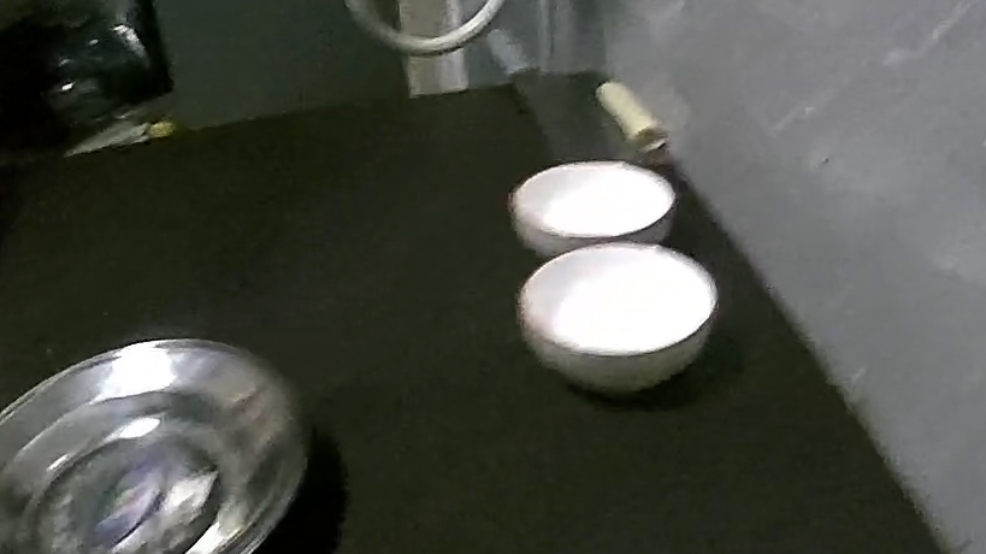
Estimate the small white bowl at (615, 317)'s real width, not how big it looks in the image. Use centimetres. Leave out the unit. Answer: 8.5
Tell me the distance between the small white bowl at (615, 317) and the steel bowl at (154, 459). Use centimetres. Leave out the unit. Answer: 22.1
